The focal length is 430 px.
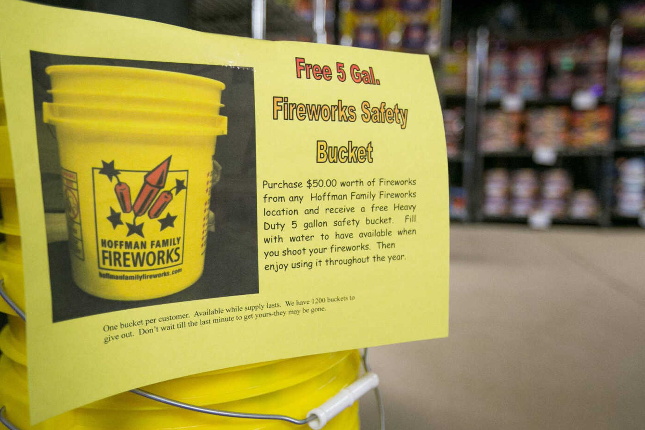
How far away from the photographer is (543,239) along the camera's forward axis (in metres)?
2.80

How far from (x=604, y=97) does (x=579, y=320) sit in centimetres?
260

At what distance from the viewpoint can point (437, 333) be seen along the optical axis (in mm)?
426

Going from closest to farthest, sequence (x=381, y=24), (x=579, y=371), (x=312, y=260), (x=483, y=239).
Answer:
1. (x=312, y=260)
2. (x=579, y=371)
3. (x=483, y=239)
4. (x=381, y=24)

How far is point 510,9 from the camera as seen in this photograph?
3.50m

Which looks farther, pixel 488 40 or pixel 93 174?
pixel 488 40

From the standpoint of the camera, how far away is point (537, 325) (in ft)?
4.22

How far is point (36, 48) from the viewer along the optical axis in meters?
0.29

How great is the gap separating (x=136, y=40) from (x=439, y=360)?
3.26 ft

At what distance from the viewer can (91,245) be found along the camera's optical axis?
32cm

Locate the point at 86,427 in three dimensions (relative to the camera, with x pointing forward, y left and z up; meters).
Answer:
(0.36, 0.19, -0.17)

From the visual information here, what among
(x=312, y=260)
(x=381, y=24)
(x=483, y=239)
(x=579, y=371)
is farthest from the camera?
(x=381, y=24)

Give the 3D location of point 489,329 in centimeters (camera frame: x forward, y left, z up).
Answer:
(126, -49, -34)

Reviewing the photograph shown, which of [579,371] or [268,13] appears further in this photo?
[268,13]

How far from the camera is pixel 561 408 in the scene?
2.74ft

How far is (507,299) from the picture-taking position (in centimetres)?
154

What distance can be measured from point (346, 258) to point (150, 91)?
209mm

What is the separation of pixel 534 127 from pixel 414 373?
2.97 m

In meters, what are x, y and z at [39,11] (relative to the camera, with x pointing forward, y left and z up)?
(0.29, 0.19, 0.13)

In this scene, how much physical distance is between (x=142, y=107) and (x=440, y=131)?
0.88 ft

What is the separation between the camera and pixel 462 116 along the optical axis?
3562 mm

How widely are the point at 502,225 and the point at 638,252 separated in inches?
43.4

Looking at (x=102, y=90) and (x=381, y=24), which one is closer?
(x=102, y=90)
